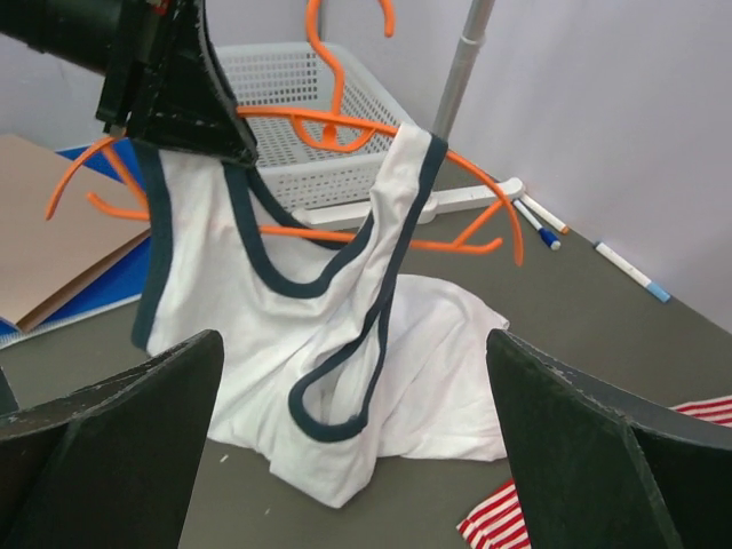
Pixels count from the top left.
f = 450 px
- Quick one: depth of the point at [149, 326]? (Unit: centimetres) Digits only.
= 33.2
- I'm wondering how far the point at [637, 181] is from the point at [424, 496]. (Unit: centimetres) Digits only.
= 48.9
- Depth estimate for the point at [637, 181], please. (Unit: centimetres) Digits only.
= 59.3
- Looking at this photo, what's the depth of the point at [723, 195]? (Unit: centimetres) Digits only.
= 53.0
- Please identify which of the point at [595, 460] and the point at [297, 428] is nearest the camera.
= point at [595, 460]
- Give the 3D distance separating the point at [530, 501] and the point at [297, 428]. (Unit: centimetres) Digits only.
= 26.8
